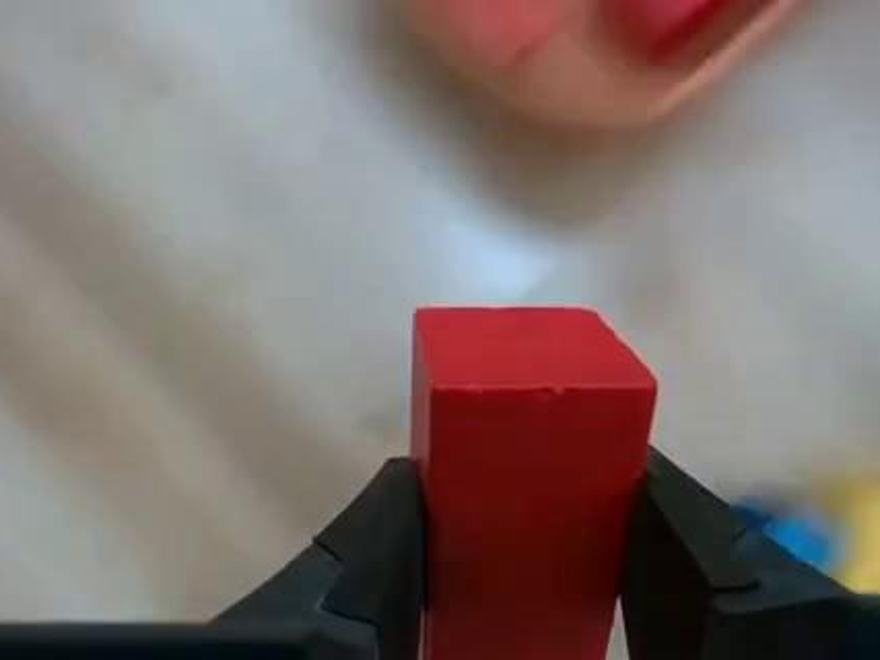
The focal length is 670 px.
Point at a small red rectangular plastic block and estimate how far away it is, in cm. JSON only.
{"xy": [532, 388], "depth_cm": 8.3}
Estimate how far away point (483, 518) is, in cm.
8.9
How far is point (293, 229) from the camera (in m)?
0.231
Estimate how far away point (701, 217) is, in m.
0.219
